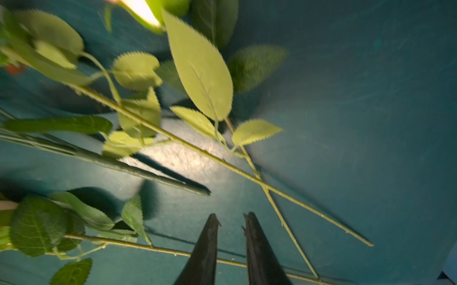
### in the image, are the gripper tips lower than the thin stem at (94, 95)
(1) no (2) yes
2

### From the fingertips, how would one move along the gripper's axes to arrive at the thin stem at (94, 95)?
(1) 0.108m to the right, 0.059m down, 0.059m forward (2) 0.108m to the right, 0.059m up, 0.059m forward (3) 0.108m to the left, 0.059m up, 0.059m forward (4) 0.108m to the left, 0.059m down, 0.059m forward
3

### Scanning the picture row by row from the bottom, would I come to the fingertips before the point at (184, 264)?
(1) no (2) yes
1

